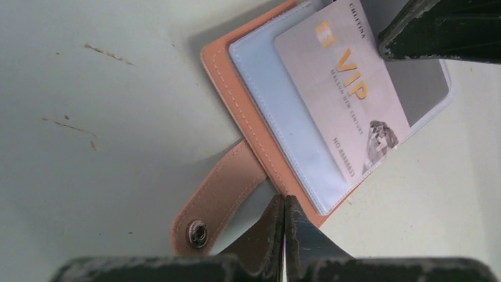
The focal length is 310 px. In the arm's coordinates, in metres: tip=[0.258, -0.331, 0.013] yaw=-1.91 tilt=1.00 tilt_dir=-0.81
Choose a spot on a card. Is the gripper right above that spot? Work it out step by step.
Card: pixel (327, 47)
Going straight down, the gripper lands at: (278, 200)
Offset right in the image ≈ 0.019 m
Offset up in the image ≈ 0.075 m
Image right, in the arm's axes = (cos(yaw), sin(yaw)) = (cos(-1.91), sin(-1.91)) = (-0.333, -0.943)
Image up, in the arm's axes = (-sin(yaw), cos(yaw)) = (0.943, -0.333)
Move = offset right · image right + offset up · image up = 0.019 · (-0.333, -0.943) + 0.075 · (0.943, -0.333) = (0.064, -0.043) m
Goal = tip + move = (0.258, -0.331) + (0.064, -0.043) = (0.322, -0.374) m
Length of the move = √(0.064² + (-0.043)²) = 0.077 m
Lined up (within 0.02 m)? 0.077 ≥ 0.02, so no
